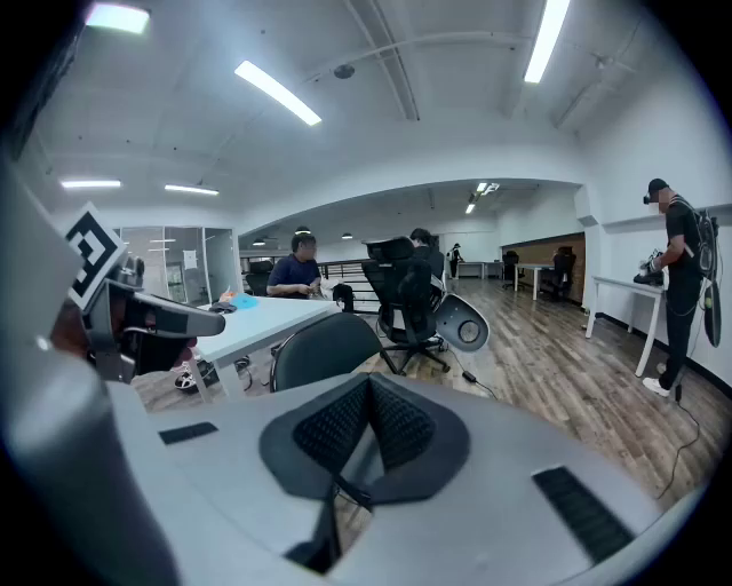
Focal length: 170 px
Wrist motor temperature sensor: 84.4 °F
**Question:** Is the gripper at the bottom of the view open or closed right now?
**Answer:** Closed, tips together

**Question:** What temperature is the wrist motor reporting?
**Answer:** The wrist motor is reporting 84.4 °F.

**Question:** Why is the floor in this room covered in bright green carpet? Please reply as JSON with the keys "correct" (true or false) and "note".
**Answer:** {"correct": false, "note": "The floor is not green carpet; it has a brownish-grey wood-plank look."}

**Question:** Can you tell how far the backrest at (326, 347) is from the camera (inches)? Roughly is fine. Tell me briefly.
**Answer:** Approximately 18 inches.

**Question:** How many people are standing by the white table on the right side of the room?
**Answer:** Just one

